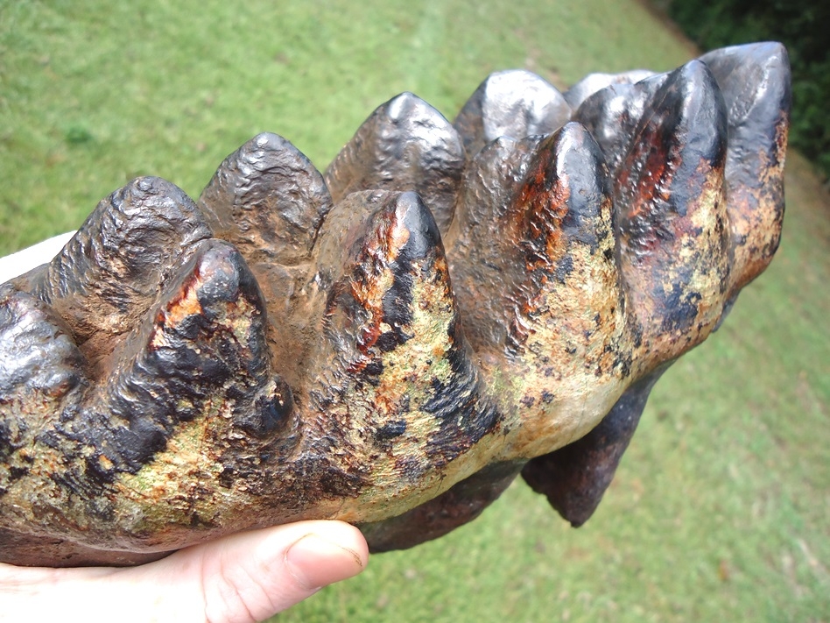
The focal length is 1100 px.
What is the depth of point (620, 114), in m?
0.257
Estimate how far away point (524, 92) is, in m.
0.290
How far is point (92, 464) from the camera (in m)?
0.207
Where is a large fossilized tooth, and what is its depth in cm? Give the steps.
Position in the image: (747, 225)
Edge pixels: (572, 520), (778, 46)
Size in the image = √((778 − 572)² + (520 − 46)²) = 517 px
Actual size ≈ 12.5 cm
Distance = focal length × actual size / size in the image = 1100 × 12.5 / 517 = 26.6 cm
